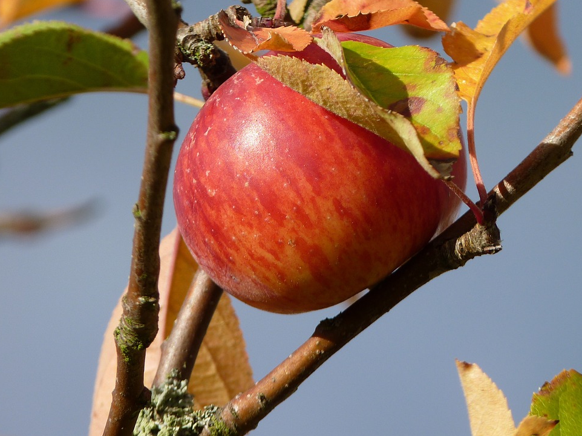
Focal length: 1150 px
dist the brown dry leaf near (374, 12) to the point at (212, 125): 4.9 cm
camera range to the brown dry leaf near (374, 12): 28.4 cm
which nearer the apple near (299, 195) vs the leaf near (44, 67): The apple
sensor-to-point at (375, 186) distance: 27.2 cm
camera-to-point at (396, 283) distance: 28.2 cm
